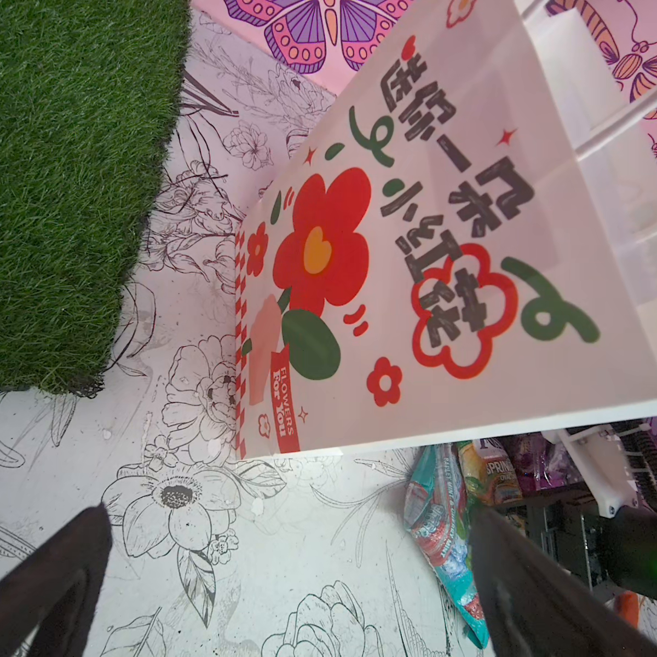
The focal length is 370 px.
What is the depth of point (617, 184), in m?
0.19
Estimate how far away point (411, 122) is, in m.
0.19
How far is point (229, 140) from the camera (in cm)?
40.7
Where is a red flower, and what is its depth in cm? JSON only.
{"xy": [321, 256], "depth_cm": 23.4}
